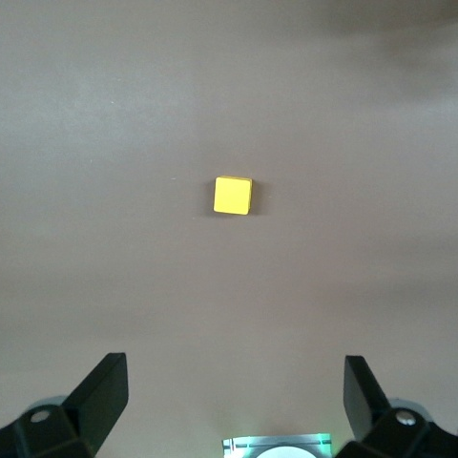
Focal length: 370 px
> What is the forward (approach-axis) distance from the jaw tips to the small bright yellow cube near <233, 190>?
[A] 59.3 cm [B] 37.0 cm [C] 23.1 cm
[B] 37.0 cm
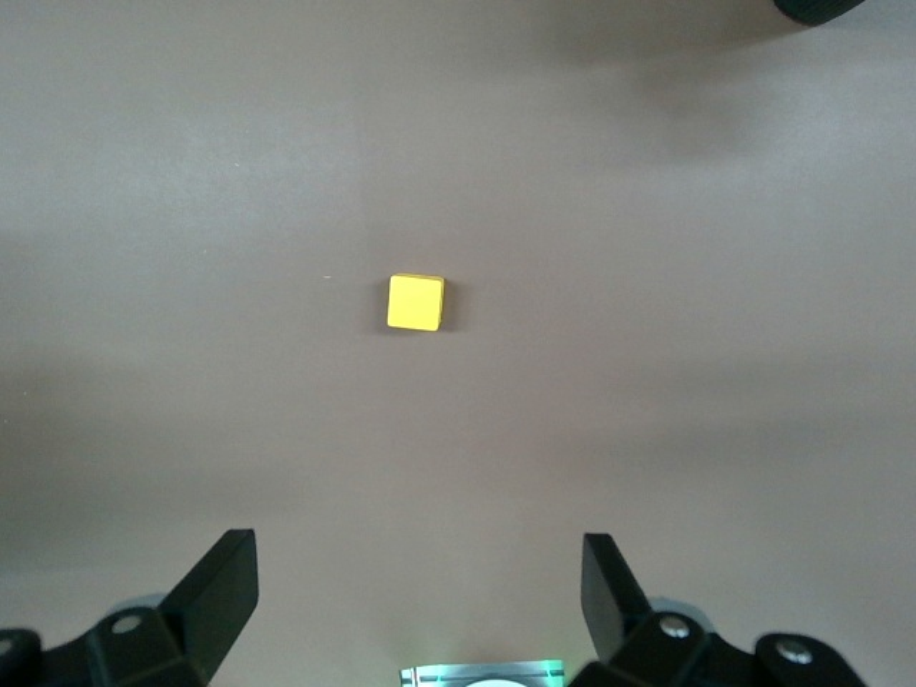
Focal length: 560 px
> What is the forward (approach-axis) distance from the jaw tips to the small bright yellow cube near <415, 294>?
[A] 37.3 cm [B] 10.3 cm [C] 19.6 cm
[A] 37.3 cm
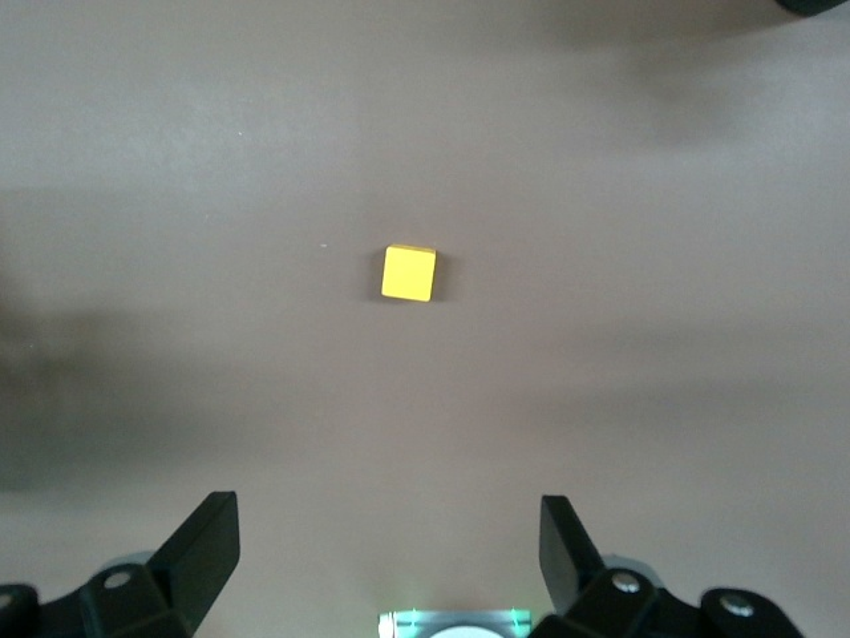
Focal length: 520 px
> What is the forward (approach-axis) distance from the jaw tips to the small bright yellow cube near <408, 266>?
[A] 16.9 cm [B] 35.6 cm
[B] 35.6 cm
